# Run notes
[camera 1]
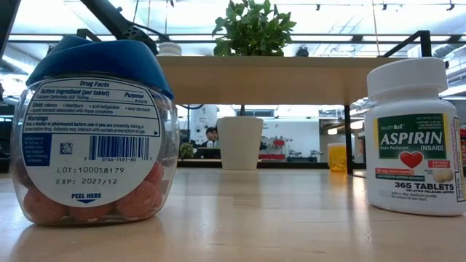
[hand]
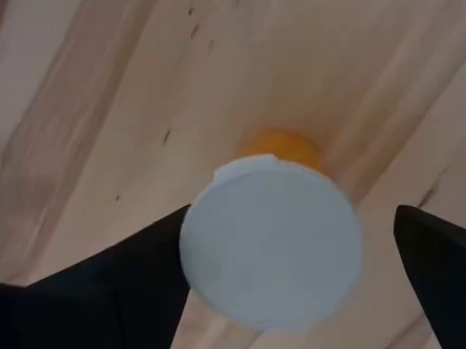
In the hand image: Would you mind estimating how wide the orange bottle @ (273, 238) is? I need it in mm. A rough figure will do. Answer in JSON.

{"value_mm": 43}

